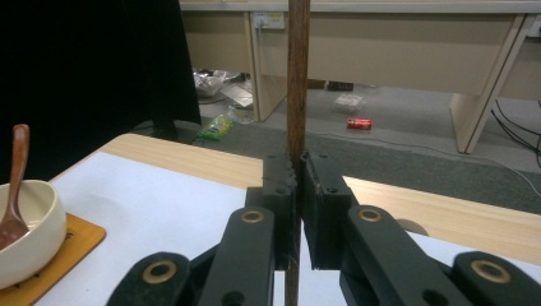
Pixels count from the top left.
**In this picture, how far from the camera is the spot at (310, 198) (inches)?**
Somewhere near 3.2in.

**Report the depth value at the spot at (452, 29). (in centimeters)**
That's 118.6cm.

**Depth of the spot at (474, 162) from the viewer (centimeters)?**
Somewhere near 140.8cm.

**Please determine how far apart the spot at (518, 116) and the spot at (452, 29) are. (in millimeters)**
Straight line: 976mm.

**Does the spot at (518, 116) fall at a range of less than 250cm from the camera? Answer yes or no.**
yes

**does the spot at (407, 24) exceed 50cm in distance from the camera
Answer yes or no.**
yes

